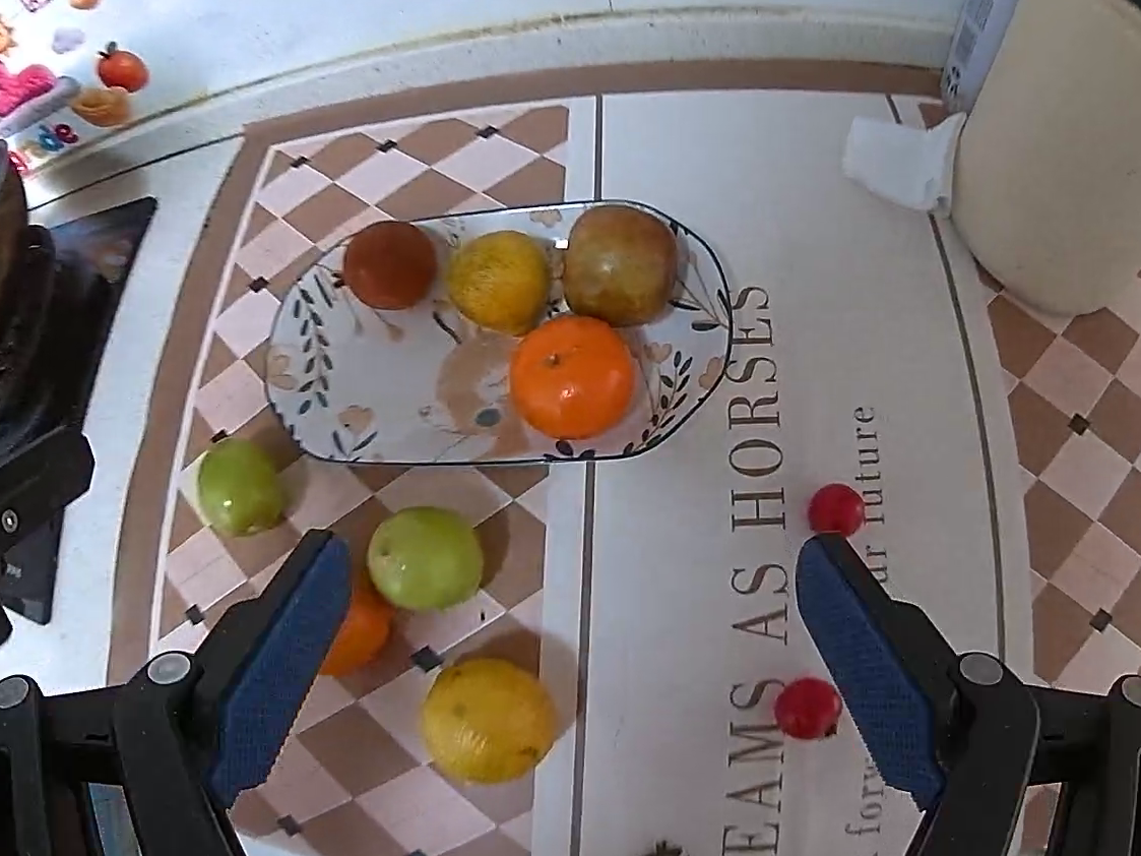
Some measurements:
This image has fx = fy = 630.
(1) Planning a pinch grasp on the bright orange: how wide is it? (in cm)
Solution: 6.3
(2) From the camera, how far is the yellow fruit? (in cm)
Solution: 23.7
(3) Depth reading at the bright orange? (in cm)
Solution: 29.6
(4) Estimate the real-world distance between the yellow fruit @ (x=487, y=719) and the crumpled tissue @ (x=896, y=160). (in cm)
Solution: 41.1
(5) Need depth of the patterned oval plate from the camera. (in cm)
Solution: 36.2
